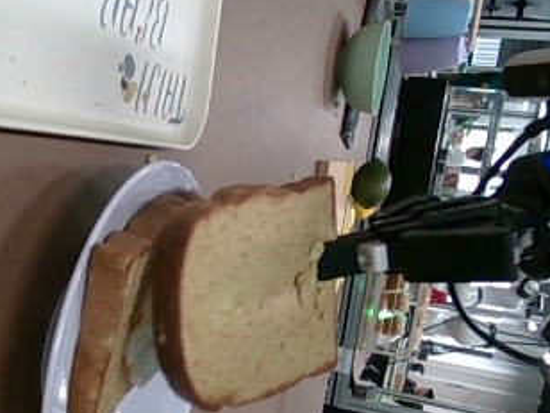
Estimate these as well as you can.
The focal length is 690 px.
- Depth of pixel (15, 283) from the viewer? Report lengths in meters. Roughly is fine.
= 0.30
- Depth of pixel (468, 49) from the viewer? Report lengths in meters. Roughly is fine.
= 1.40
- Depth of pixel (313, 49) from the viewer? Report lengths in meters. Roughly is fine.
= 0.86
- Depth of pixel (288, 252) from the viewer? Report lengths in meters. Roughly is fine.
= 0.37
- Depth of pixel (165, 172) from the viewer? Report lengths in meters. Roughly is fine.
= 0.37
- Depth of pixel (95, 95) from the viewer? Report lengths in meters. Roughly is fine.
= 0.35
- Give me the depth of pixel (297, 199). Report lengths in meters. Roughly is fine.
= 0.37
